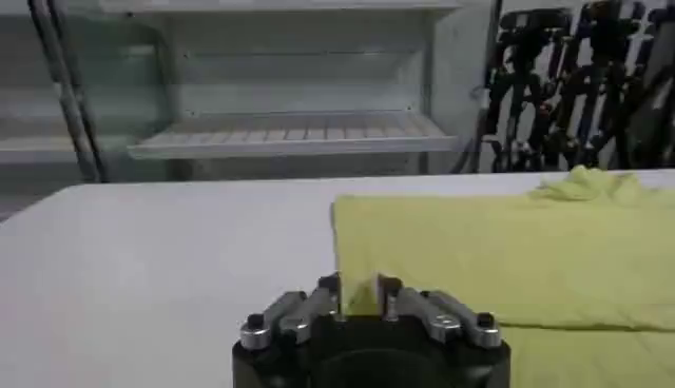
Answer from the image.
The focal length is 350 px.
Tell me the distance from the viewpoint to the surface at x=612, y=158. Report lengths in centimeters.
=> 127.5 centimeters
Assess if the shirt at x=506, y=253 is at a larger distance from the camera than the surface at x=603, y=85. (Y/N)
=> N
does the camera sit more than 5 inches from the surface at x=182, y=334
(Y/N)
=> Y
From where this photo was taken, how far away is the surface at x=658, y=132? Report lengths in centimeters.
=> 115.0 centimeters
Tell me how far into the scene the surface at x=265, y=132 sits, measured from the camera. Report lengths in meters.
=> 1.041 meters
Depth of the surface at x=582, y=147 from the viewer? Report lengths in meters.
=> 1.123 meters
